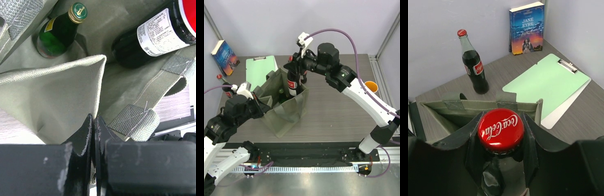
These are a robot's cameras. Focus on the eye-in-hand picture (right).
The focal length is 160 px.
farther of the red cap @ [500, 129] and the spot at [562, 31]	spot at [562, 31]
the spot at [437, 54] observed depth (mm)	651
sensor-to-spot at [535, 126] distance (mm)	106
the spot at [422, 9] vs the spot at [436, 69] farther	spot at [436, 69]
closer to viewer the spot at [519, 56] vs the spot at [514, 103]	spot at [514, 103]
